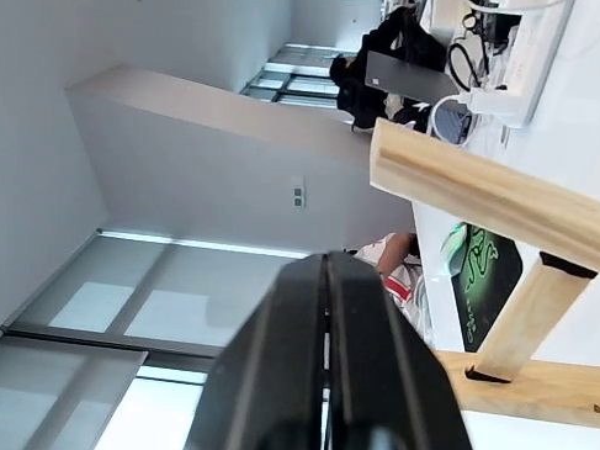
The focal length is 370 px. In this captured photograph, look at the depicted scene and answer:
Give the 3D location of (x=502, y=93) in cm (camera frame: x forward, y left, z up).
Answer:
(51.9, -28.0, 18.2)

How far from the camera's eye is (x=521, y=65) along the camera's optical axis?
52.2 centimetres

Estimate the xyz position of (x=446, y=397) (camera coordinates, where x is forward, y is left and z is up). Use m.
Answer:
(0.057, -0.023, -0.028)

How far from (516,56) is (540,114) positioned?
0.10 meters

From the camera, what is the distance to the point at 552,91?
473 millimetres

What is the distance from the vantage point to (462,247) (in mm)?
720

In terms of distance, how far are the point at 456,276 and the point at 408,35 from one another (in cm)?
73.5

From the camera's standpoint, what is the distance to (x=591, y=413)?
18.7 cm

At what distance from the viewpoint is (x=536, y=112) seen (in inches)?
20.16

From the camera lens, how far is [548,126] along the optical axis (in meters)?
0.47

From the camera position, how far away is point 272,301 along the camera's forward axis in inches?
2.87

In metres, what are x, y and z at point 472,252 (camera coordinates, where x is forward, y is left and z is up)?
(0.688, -0.325, -0.051)

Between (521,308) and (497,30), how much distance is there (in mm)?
614

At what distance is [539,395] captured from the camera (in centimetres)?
19.1

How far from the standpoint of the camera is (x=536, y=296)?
6.32 inches
